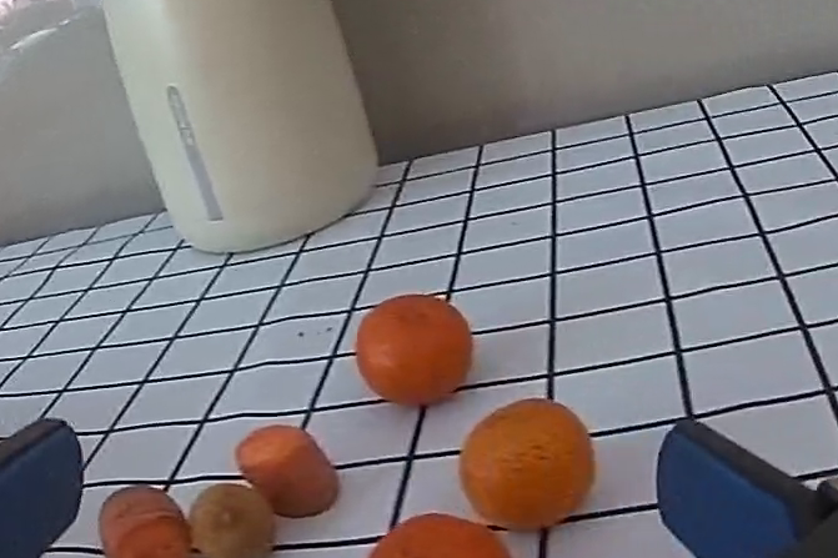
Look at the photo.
For a loop over y counting up from 0 in top-left-origin pixel coordinates, which is reached first, the cream thermos jug @ <220, 18> or the small orange @ <525, 457>?
the cream thermos jug
If the small brown kiwi @ <226, 519> must end up exactly halfway across the photo, which way does it travel, right or left?
right
Which is horizontally closer to the image's left edge, the small orange @ <525, 457> or the small brown kiwi @ <226, 519>?
the small brown kiwi
In the camera image, is it false that the small orange @ <525, 457> isn't on the cream thermos jug @ <220, 18>'s right?
yes
From a fixed spot the same distance from both, which of the cream thermos jug @ <220, 18> or the small brown kiwi @ <226, 519> would need less zoom to fill the frame?
the cream thermos jug
Taking the top-left corner as the origin, which would have the maximum y pixel coordinate, the cream thermos jug @ <220, 18> or the small brown kiwi @ <226, 519>?
the small brown kiwi
